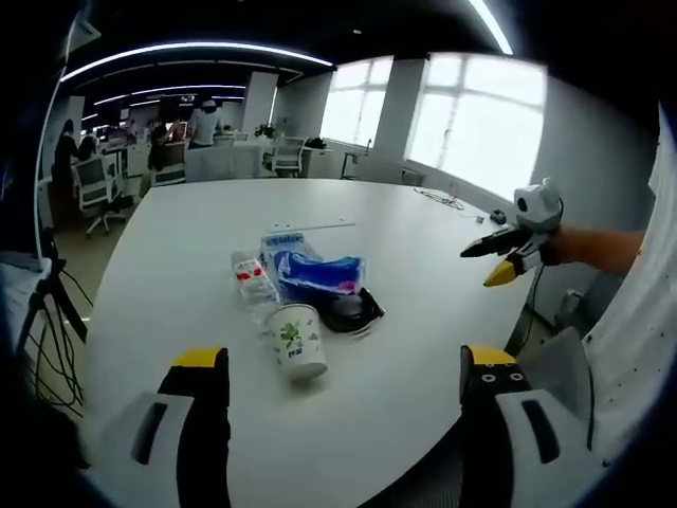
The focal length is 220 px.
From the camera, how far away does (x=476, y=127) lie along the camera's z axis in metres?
1.99

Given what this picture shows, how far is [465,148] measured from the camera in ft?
7.14

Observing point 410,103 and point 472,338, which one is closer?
point 472,338

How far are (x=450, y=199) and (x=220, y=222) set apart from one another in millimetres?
1721

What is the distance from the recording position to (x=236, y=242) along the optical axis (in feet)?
1.60

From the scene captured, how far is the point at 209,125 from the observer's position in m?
1.82

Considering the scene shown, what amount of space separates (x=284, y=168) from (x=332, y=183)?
2.37 m

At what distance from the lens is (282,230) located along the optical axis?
0.59 m

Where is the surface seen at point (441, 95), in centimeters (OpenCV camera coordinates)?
(127.9, -205.2, 220.4)

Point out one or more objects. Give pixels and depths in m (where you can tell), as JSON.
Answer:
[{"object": "red label", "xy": [252, 277], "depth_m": 0.315}, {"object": "blue packet", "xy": [317, 270], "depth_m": 0.366}, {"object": "paper cup", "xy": [298, 340], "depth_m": 0.236}, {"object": "round white table", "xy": [423, 349], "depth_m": 0.322}, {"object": "thin white strip", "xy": [309, 224], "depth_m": 0.653}, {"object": "black cable coil", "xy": [352, 309]}]

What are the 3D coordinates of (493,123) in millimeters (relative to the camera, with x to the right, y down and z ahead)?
(1687, -1453, 1793)

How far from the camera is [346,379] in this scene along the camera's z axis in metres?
0.26

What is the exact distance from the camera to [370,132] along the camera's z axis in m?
3.37

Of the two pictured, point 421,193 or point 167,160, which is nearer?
point 421,193

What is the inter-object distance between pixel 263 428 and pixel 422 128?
327.2 cm

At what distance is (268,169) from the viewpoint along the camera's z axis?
125.20 inches

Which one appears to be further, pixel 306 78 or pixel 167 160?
pixel 306 78

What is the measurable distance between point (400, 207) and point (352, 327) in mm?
821
